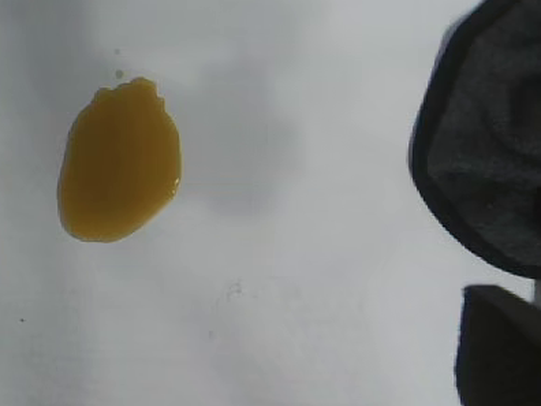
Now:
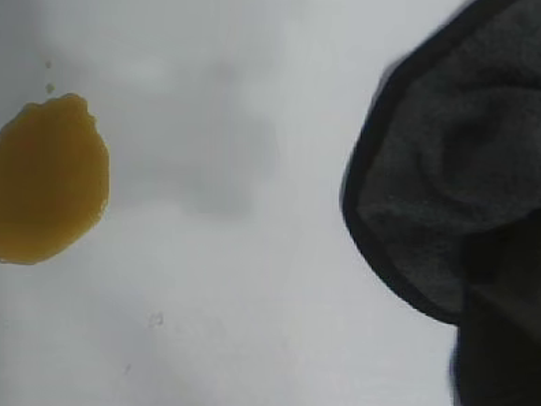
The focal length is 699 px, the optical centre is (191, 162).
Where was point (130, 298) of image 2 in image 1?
[208, 269]
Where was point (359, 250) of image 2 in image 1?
[430, 210]
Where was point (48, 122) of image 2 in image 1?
[121, 106]
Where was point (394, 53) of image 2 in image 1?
[455, 14]
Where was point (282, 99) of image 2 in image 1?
[344, 67]
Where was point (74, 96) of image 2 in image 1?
[143, 80]
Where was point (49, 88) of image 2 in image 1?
[119, 73]
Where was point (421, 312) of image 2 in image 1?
[497, 267]
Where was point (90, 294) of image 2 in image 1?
[170, 267]
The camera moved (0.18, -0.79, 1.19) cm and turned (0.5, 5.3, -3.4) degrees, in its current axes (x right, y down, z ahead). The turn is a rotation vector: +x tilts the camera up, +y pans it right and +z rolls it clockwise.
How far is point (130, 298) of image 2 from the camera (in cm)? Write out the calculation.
Match in image 1: (208, 269)
Lens distortion: small
Without the rotation = (208, 269) rotated by (-0.5, -5.3, 3.4) degrees = (137, 274)
Disparity in y = 274 - 298 = -24 px
Pixels from centre = 274 - 162 = 112 px
Depth = (focal length · move down - pixels from centre · move ahead) / disparity = (699 · (-0.79) - 112 · 1.19) / (-24) = (-552.21 - 133.28) / (-24) = -685.49 / (-24) = 28.6 cm
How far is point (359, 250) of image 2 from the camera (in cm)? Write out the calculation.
Match in image 1: (430, 210)
Lens distortion: small
Without the rotation = (430, 210) rotated by (-0.5, -5.3, 3.4) degrees = (357, 227)
Disparity in y = 227 - 250 = -23 px
Pixels from centre = 227 - 162 = 65 px
Depth = (focal length · move down - pixels from centre · move ahead) / disparity = (699 · (-0.79) - 65 · 1.19) / (-23) = (-552.21 - 77.35) / (-23) = -629.56 / (-23) = 27.4 cm
